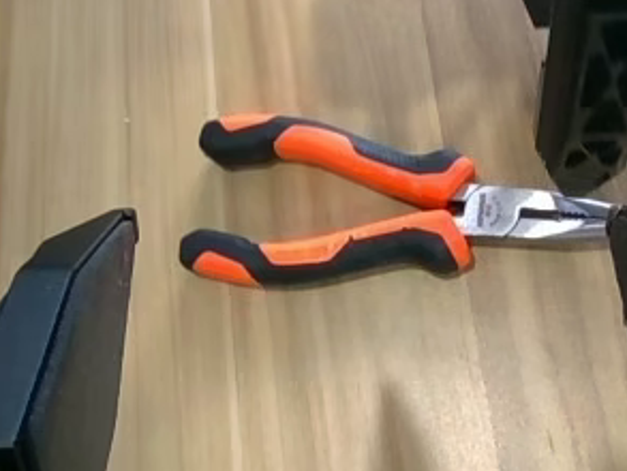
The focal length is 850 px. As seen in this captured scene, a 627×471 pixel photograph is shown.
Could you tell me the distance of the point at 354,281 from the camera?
28.6cm

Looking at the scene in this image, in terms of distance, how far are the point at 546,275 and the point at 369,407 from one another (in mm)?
72

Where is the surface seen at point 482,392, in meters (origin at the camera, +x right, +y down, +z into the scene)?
(0.053, 0.050, 0.262)

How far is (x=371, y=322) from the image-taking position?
279 millimetres

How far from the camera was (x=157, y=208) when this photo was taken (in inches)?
12.32

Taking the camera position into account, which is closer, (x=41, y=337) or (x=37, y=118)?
(x=41, y=337)

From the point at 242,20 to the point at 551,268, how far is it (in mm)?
156

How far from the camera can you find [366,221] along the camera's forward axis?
11.46 inches

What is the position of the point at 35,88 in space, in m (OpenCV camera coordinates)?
(-0.114, -0.060, 0.342)

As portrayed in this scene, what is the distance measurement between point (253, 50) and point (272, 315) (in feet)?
0.353

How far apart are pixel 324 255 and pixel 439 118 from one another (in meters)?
0.066

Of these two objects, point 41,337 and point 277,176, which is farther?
point 277,176

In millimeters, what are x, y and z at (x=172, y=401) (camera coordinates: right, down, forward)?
(-48, 56, 287)

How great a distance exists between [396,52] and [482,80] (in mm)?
35

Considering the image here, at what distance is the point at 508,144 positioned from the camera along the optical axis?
28.8 centimetres

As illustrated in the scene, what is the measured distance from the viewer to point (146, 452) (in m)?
0.283

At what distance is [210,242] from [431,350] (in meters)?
0.085

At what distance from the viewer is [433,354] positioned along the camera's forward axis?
0.270 metres

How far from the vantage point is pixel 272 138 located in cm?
29.8

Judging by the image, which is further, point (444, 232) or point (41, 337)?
point (444, 232)

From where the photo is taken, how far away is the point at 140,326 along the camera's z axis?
298 mm
